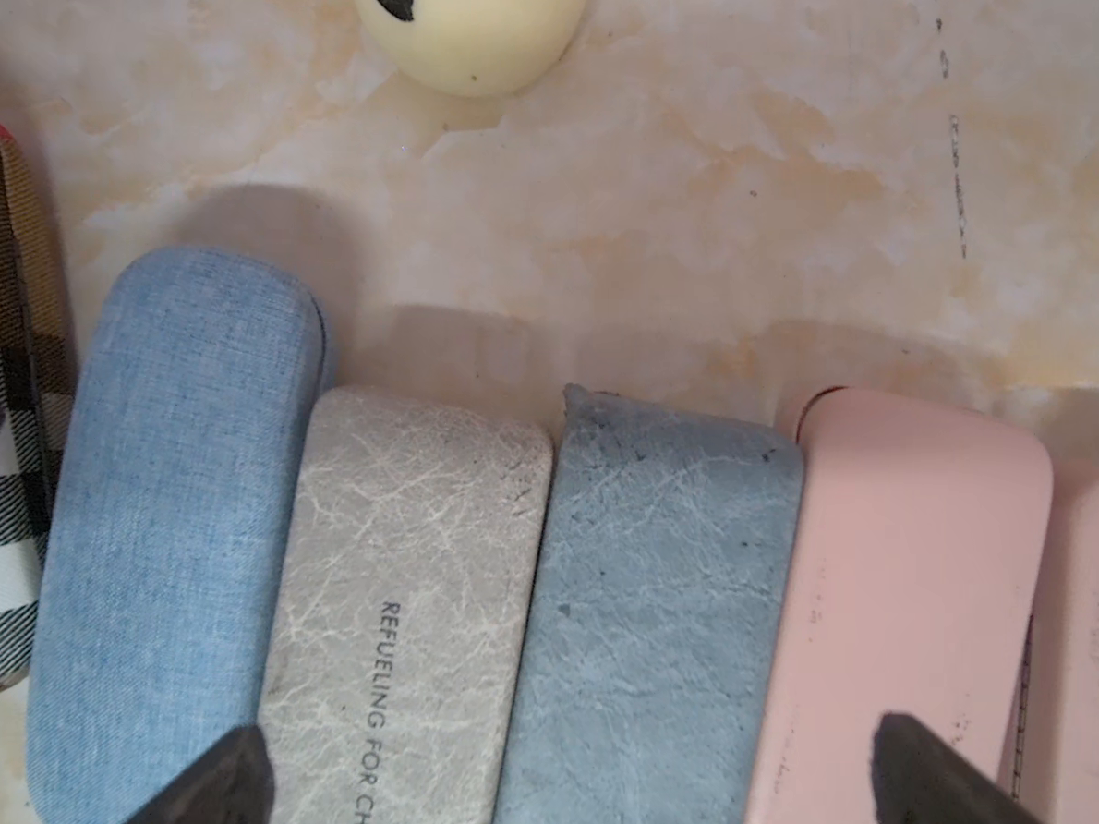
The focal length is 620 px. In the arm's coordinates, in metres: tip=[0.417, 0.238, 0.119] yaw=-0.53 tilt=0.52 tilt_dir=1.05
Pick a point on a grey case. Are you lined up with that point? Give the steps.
Grey case: at (414, 606)
Going straight down, the gripper lands at: (566, 639)
Gap right in the image ≈ -0.041 m
Gap up in the image ≈ 0.008 m
Image right, in the arm's axes = (cos(yaw), sin(yaw)) = (cos(-0.53), sin(-0.53)) = (0.863, -0.506)
Image up, in the arm's axes = (-sin(yaw), cos(yaw)) = (0.506, 0.863)
Move = gap right × image right + gap up × image up = -0.041 × (0.863, -0.506) + 0.008 × (0.506, 0.863) = (-0.031, 0.028) m
Target = tip + move = (0.417, 0.238) + (-0.031, 0.028) = (0.386, 0.266) m
Length of the move = √((-0.031)² + 0.028²) = 0.042 m
Lined up (within 0.02 m)? 0.042 ≥ 0.02, so no
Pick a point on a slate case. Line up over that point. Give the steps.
Slate case: at (640, 643)
Going straight down, the gripper lands at: (566, 639)
Gap right in the image ≈ 0.020 m
Gap up in the image ≈ -0.001 m
Image right, in the arm's axes = (cos(yaw), sin(yaw)) = (cos(-0.53), sin(-0.53)) = (0.863, -0.506)
Image up, in the arm's axes = (-sin(yaw), cos(yaw)) = (0.506, 0.863)
Move = gap right × image right + gap up × image up = 0.020 × (0.863, -0.506) + (-0.001) × (0.506, 0.863) = (0.017, -0.011) m
Target = tip + move = (0.417, 0.238) + (0.017, -0.011) = (0.434, 0.227) m
Length of the move = √(0.017² + (-0.011)²) = 0.02025 m
Already lined up (within 0.02 m)? 0.02025 ≥ 0.02, so no
